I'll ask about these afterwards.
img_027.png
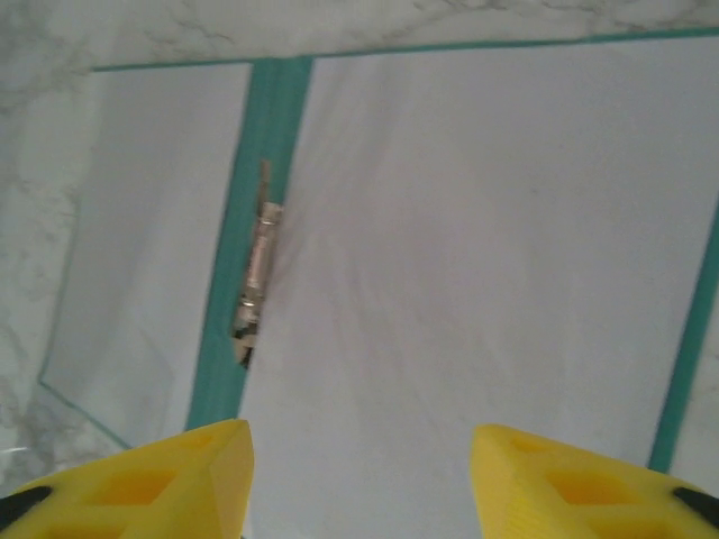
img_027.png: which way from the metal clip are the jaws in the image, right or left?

right

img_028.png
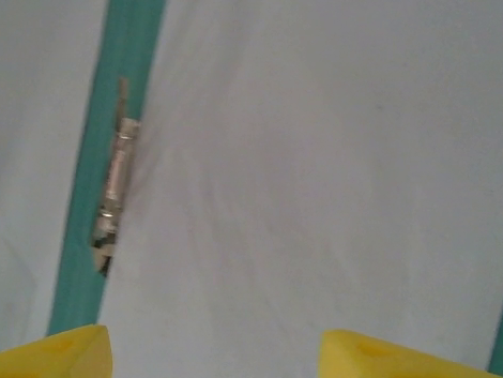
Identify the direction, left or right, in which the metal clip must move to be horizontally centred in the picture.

right

